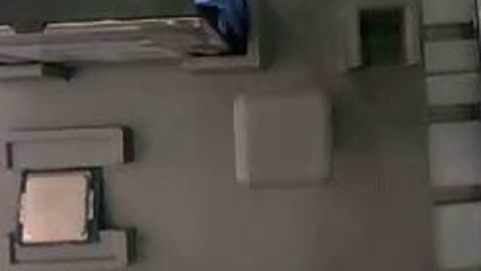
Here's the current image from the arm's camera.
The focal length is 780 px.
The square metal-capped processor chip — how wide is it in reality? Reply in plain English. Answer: My estimate is 1.4 inches.
